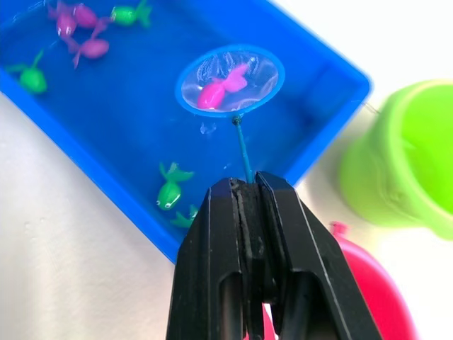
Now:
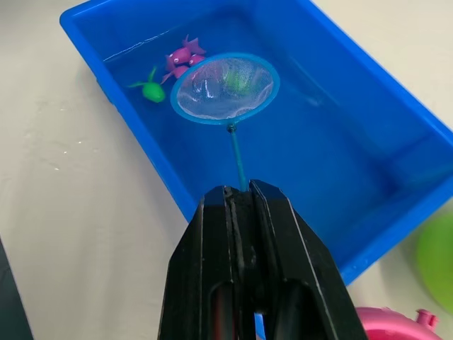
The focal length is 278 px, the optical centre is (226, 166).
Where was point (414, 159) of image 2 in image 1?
[322, 91]
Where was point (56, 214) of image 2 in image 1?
out of view
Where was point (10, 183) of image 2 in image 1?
out of view
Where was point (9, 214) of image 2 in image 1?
out of view
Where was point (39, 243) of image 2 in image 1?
out of view
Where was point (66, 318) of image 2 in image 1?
out of view
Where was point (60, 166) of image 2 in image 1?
out of view
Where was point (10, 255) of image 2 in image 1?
out of view
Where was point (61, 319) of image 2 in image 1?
out of view
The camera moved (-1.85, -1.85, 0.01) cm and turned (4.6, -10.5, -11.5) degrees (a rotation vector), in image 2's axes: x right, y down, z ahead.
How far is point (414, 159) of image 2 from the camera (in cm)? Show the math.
Same point in image 1: (322, 91)
Lens distortion: small
With the camera's turn undone = (322, 91) rotated by (-4.6, 10.5, 11.5) degrees = (393, 136)
Shift in y = 136 - 159 = -23 px
Pixels from centre = 136 - 166 = -30 px
Depth = (focal length * move down - pixels from centre * move ahead) / shift = (278 * (-1.85) - (-30) * 0.01) / (-23) = (-514.3 - (-0.3)) / (-23) = -514 / (-23) = 22.3 cm
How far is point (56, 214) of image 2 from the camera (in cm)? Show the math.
Same point in image 1: out of view, so can't triangulate
Depth ~ 25.3 cm
